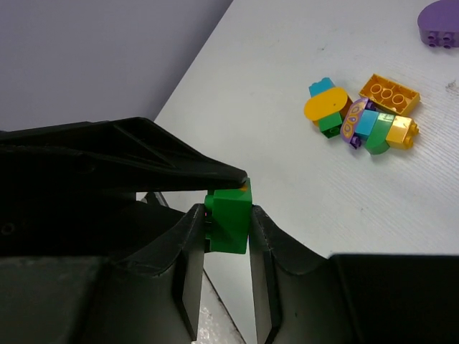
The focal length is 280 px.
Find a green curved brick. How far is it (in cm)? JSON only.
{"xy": [376, 145], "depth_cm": 34.0}
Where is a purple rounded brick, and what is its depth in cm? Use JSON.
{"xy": [439, 19], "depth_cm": 32.7}
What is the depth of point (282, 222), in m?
0.426
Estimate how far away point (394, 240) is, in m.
0.331
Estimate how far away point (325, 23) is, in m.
0.460
